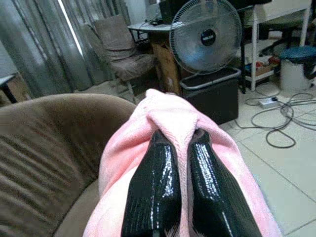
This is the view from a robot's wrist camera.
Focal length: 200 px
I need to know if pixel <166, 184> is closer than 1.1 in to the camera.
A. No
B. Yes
A.

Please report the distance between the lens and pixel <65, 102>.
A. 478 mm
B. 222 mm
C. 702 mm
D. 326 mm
C.

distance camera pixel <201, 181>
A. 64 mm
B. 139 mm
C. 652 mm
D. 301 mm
A.

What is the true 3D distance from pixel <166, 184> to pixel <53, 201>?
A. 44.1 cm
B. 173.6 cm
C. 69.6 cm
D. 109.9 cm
C.

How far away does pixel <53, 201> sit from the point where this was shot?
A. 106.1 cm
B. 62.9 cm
B.

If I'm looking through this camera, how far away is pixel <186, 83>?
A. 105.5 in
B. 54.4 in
B.

